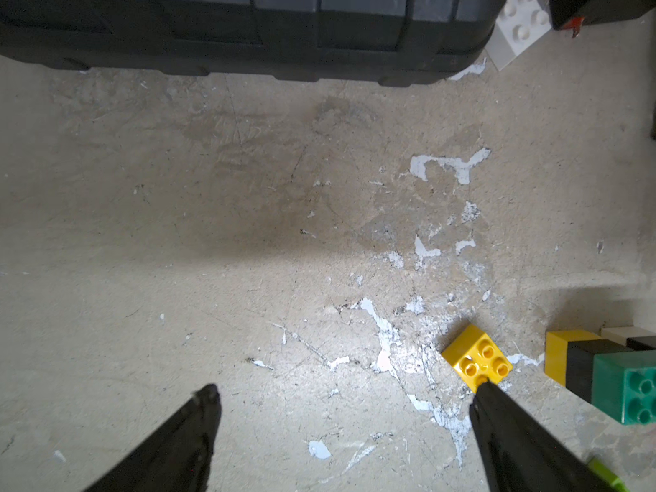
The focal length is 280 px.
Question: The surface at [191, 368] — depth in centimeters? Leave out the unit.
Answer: 19.6

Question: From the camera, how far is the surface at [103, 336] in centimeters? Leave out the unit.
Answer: 19.3

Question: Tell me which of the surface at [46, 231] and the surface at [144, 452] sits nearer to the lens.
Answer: surface at [144, 452]

